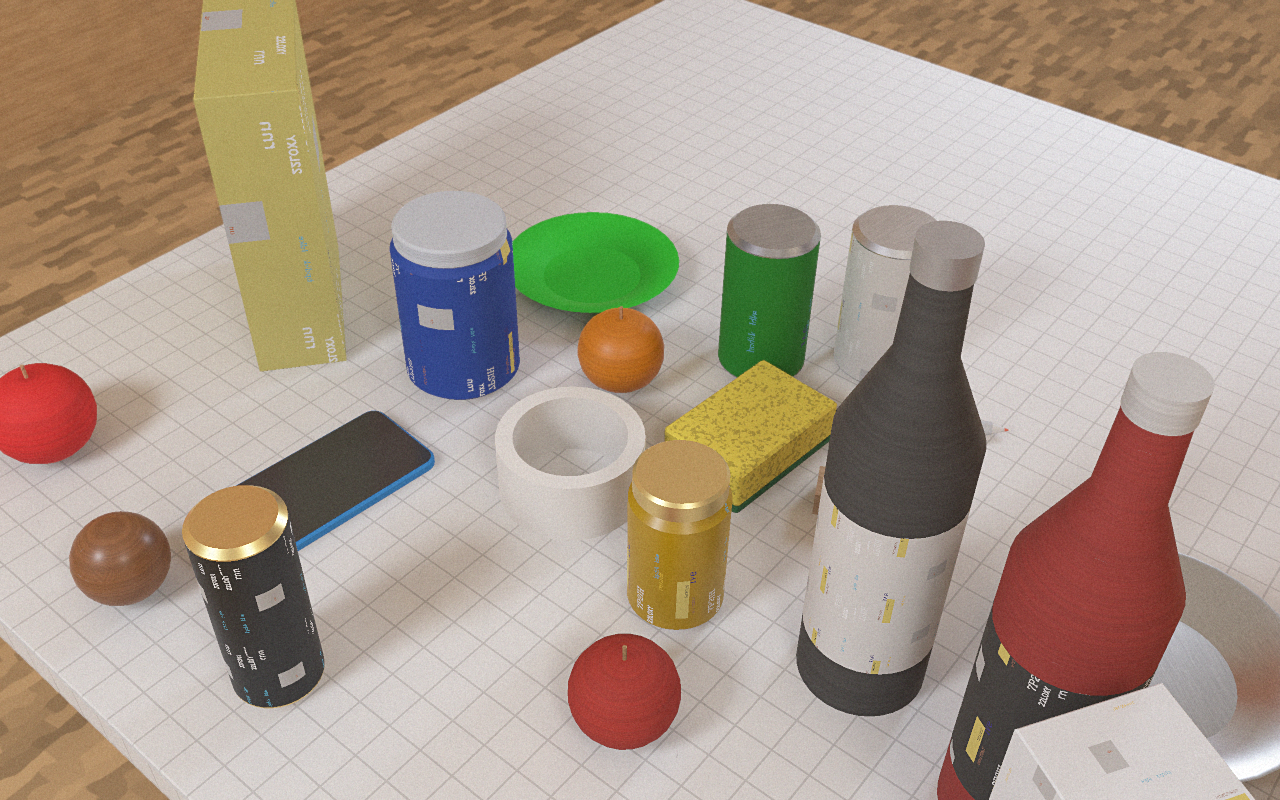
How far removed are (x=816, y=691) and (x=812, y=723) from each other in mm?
19

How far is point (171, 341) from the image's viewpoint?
0.961m

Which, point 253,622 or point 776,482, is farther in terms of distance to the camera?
point 776,482

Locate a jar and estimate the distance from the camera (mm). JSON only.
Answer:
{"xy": [678, 534], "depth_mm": 694}

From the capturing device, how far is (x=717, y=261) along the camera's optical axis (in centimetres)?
105.2

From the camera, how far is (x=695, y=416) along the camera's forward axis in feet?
2.793

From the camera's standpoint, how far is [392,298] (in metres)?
1.006

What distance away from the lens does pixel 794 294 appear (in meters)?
0.876

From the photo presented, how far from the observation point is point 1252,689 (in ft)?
2.367

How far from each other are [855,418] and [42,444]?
0.547 metres

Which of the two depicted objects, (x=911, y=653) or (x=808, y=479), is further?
(x=808, y=479)

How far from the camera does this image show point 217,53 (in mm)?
834

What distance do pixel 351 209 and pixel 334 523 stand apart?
1.277ft

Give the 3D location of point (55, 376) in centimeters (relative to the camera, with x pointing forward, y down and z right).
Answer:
(83.3, -1.6, -39.2)

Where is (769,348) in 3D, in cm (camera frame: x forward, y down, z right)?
(90.3, -3.7, 9.4)

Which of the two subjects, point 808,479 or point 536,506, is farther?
point 808,479

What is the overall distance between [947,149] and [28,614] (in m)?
0.883

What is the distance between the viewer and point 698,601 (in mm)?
737
